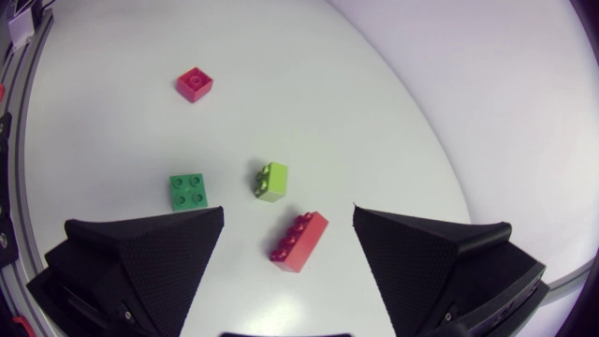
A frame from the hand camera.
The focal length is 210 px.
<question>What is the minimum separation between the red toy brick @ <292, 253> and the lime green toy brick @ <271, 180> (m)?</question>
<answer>0.027m</answer>
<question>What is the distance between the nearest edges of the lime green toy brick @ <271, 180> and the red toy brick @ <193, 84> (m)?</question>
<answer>0.109m</answer>
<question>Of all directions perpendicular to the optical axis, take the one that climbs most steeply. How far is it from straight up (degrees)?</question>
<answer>52°</answer>
